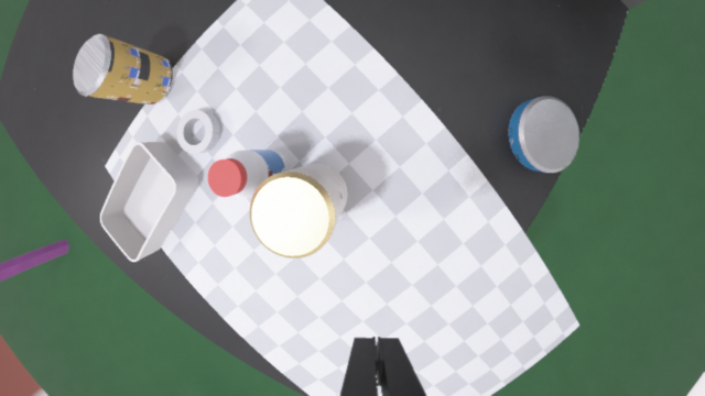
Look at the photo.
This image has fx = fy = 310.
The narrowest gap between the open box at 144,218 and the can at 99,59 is 5.2 centimetres.
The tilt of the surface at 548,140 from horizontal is 0 degrees.
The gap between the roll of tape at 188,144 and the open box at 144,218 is 2.0 centimetres.
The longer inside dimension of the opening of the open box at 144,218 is 13.3 centimetres.
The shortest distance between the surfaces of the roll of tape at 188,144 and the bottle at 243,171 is 5.4 centimetres.
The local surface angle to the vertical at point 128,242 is 0 degrees.
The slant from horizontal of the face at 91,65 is 0 degrees.
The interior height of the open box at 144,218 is 4.7 centimetres.
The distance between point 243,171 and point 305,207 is 6.0 centimetres.
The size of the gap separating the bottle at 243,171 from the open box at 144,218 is 7.7 centimetres.
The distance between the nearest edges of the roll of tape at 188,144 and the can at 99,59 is 5.1 centimetres.
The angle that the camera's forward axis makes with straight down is 10 degrees.
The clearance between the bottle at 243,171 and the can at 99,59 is 15.3 centimetres.
